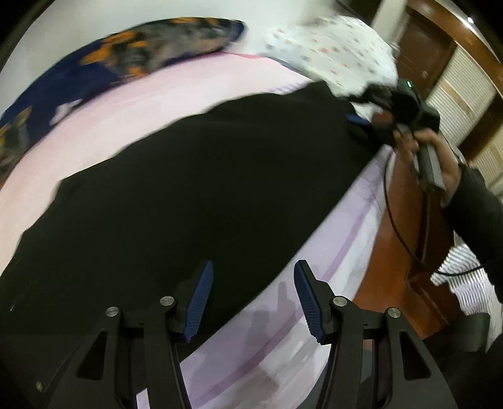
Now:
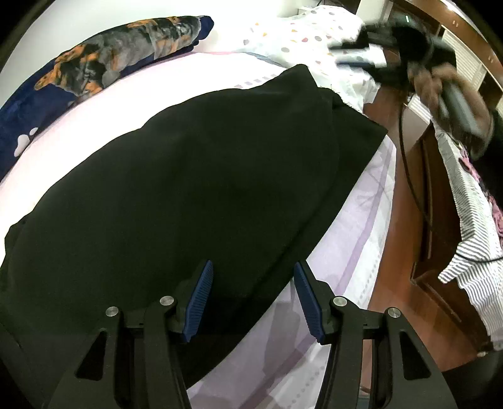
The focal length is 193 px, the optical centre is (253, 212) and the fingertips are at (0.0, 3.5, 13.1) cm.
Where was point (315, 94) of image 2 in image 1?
[330, 108]
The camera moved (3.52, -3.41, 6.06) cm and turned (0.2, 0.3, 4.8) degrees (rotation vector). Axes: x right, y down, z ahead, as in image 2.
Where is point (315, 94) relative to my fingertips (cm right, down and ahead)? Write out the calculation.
In image 1: (330, 108)
Lens distortion: too large to triangulate
Depth by eye ~ 21.6 cm
Right of the camera ~ 8.4 cm
Down from the camera ~ -15.9 cm
From the fingertips = (right, down, depth) - fingertips = (8.4, -15.9, 21.6) - (0.0, 3.5, 13.1) = (8.4, -19.4, 8.5) cm
Between the fingers? no
